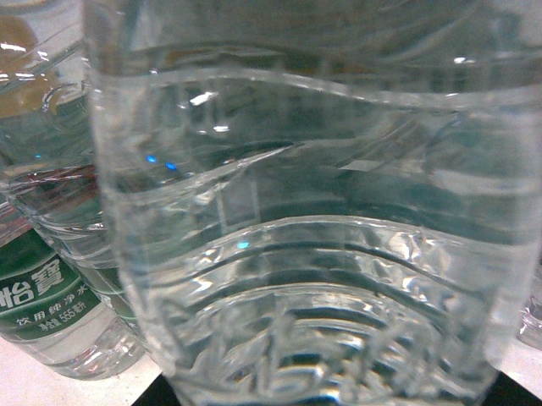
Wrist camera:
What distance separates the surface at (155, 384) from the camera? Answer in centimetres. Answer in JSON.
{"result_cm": 6.2}
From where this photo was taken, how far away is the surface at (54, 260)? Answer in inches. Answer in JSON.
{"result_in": 5.1}
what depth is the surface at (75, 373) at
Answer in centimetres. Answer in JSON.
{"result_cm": 18.8}
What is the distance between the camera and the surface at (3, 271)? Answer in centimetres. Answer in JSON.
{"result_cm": 12.0}
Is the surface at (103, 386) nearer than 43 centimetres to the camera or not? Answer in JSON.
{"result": true}
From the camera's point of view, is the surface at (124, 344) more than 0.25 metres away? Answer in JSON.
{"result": false}
